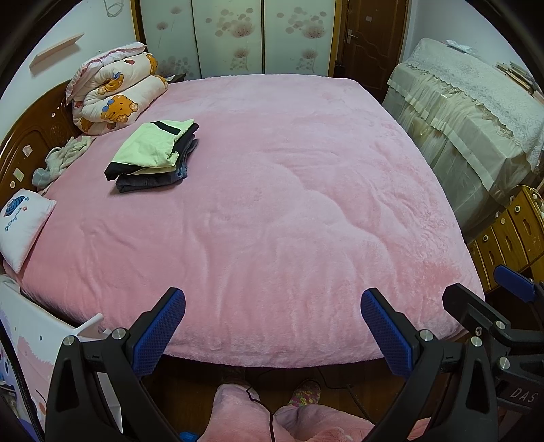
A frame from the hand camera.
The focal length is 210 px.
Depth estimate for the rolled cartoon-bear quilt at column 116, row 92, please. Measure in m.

Approximately 0.801 metres.

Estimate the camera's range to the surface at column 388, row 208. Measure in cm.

Roughly 52.7 centimetres from the viewpoint.

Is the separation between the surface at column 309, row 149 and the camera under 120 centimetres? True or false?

true

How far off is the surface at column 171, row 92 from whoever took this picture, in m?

It's roughly 1.176 metres from the lens.

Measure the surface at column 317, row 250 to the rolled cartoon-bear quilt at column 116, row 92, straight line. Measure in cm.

Roughly 141.8 centimetres in a straight line.

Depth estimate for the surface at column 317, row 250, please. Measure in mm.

The camera is 463 millimetres from the surface at column 317, row 250.

